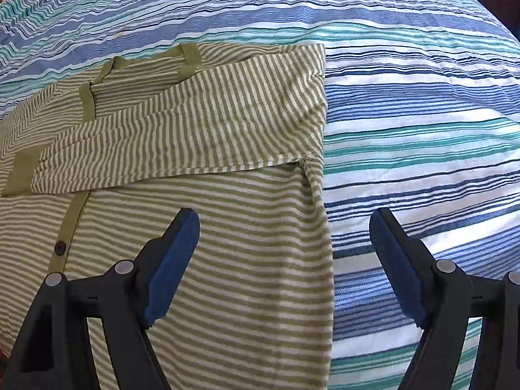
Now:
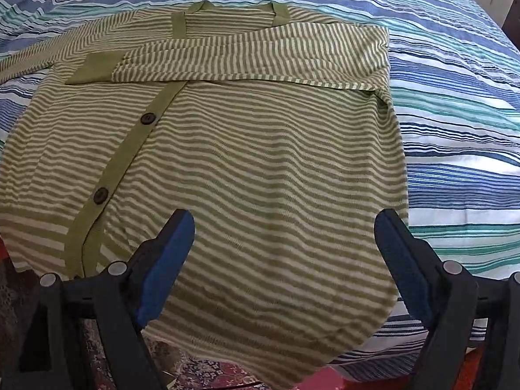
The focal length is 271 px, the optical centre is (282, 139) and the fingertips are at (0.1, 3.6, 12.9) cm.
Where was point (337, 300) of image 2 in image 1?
out of view
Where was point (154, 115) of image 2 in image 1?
[64, 244]
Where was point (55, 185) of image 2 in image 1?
[16, 313]
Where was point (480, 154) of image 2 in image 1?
[453, 221]
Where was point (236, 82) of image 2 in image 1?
[135, 185]
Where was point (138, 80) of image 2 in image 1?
[51, 192]
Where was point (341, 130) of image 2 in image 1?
[252, 240]
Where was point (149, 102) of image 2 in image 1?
[60, 225]
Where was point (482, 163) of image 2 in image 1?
[455, 235]
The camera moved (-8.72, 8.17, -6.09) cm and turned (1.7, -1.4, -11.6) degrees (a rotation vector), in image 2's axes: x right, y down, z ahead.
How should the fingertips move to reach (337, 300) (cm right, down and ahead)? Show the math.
Same point in image 1: out of view, so can't triangulate
Depth ≈ 14.3 cm
Right of the camera ≈ 3.4 cm
Down from the camera ≈ 9.9 cm
Offset = (right, down, depth) - fingertips = (3.4, 9.9, 14.3) - (0.1, 3.6, 12.9) = (3.3, 6.3, 1.4) cm
Between the fingers? no
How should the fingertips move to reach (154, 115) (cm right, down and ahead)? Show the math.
Same point in image 1: (64, 244)
Lens distortion: too large to triangulate
Depth ≈ 23.6 cm
Right of the camera ≈ -12.1 cm
Down from the camera ≈ -2.3 cm
Offset = (right, down, depth) - fingertips = (-12.1, -2.3, 23.6) - (0.1, 3.6, 12.9) = (-12.2, -5.9, 10.7) cm
Between the fingers? no
